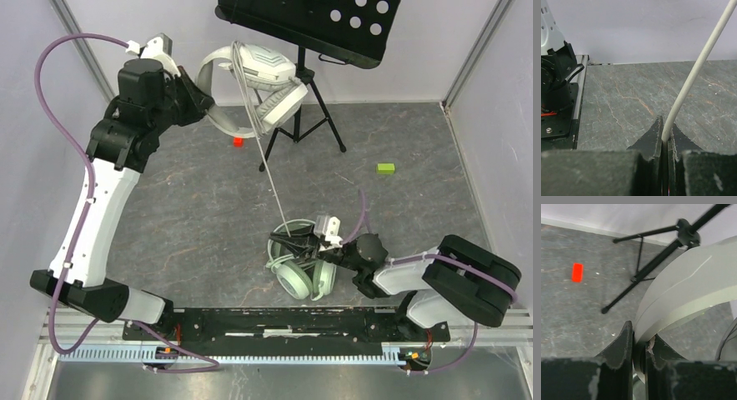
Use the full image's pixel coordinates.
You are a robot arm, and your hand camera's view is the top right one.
The spot at pixel (660, 59) sits deeper in the scene than the spot at pixel (591, 93), by 255 millimetres.
The camera sees the spot at pixel (632, 173) at a depth of 32 millimetres.
From the camera's viewpoint, the closer of the spot at pixel (569, 138) and the spot at pixel (713, 98) is the spot at pixel (569, 138).
The range from the camera to the spot at pixel (655, 73) is 607 millimetres.
The actual distance between the spot at pixel (591, 93) and the spot at pixel (660, 59) is close to 371 millimetres.
Straight-line distance, the spot at pixel (632, 173) to the spot at pixel (713, 98): 505 millimetres.
